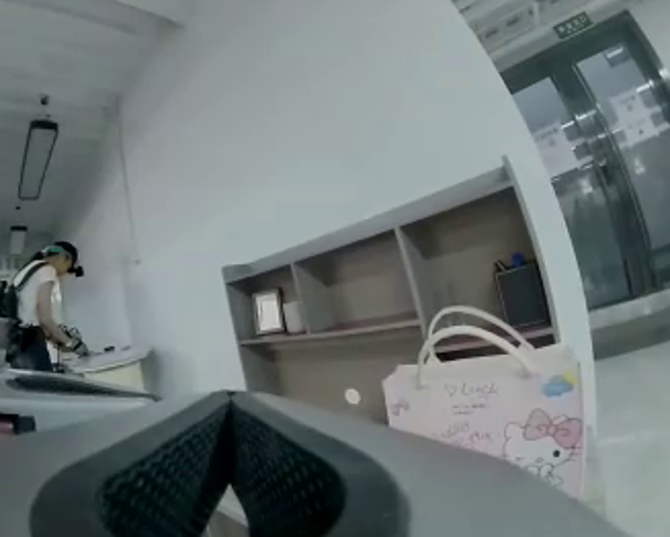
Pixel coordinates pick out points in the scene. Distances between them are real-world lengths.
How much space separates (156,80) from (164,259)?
3.480 ft

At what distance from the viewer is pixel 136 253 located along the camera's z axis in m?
1.595

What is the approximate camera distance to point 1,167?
1.571 metres

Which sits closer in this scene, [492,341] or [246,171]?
[492,341]

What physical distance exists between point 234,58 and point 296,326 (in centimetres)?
107.0

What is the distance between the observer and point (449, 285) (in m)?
0.760

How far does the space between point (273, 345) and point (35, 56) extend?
6.912ft

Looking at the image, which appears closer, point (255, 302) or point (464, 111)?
point (464, 111)

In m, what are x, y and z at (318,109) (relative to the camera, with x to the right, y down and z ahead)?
(-0.032, -0.484, 0.886)

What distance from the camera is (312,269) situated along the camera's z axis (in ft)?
2.950

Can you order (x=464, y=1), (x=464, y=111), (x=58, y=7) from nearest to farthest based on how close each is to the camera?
1. (x=464, y=111)
2. (x=58, y=7)
3. (x=464, y=1)

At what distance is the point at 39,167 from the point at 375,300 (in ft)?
8.013

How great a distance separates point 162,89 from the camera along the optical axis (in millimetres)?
1352

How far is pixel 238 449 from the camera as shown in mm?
96

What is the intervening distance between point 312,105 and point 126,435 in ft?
3.275

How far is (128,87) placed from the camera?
1.582 metres

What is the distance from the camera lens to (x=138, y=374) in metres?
1.253

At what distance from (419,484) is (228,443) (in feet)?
0.221

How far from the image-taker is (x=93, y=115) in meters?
1.685

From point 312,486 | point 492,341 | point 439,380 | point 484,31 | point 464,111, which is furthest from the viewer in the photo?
point 484,31

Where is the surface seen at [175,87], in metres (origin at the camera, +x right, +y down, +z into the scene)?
(-0.777, -0.949, 1.281)

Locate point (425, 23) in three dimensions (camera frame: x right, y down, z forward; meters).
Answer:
(0.275, -0.624, 0.695)

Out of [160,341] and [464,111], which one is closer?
[464,111]
